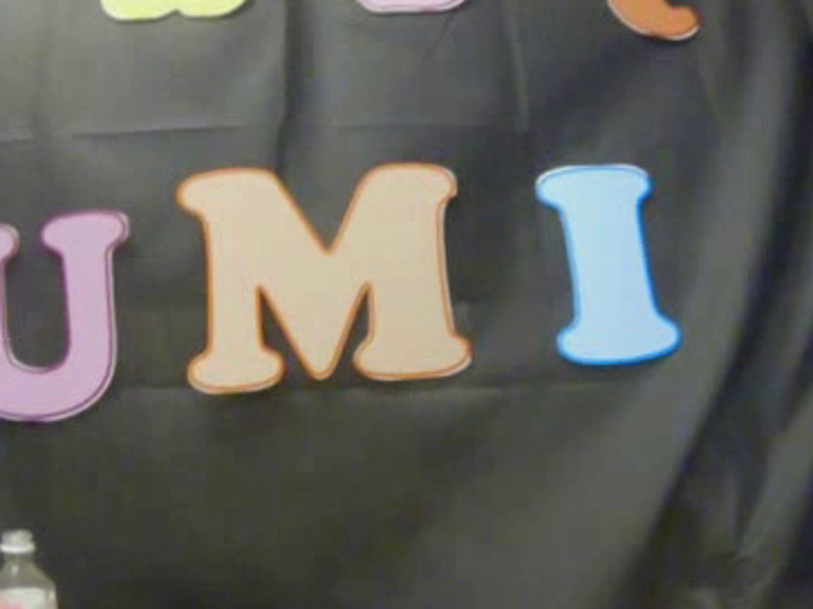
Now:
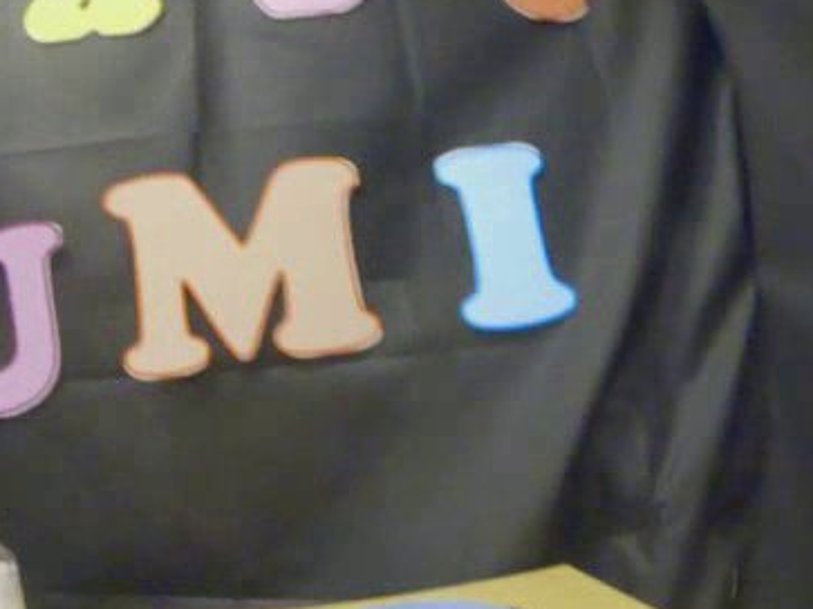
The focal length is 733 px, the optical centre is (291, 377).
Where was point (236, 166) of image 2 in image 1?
[324, 167]
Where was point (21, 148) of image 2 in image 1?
[89, 131]
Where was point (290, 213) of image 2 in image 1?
[380, 222]
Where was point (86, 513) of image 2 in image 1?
[132, 532]
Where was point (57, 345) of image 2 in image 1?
[114, 347]
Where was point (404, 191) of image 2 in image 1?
[500, 207]
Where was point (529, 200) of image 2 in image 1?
[635, 227]
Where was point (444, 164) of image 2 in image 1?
[547, 181]
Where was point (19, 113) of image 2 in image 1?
[89, 92]
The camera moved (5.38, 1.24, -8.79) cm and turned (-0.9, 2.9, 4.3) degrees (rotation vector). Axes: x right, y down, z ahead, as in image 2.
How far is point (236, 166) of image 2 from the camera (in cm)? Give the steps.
Match in image 1: (324, 167)
Lens distortion: too large to triangulate
Depth by eye ≈ 105.8 cm
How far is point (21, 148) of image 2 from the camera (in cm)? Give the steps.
Match in image 1: (89, 131)
Lens distortion: too large to triangulate
Depth by eye ≈ 104.2 cm
